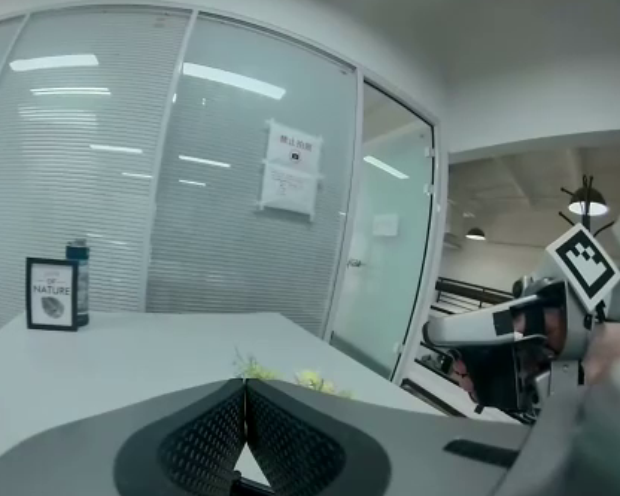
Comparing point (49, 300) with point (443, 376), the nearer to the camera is point (49, 300).
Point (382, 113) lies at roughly 72.6 inches from the camera.
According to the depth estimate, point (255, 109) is 43.2 inches from the camera.
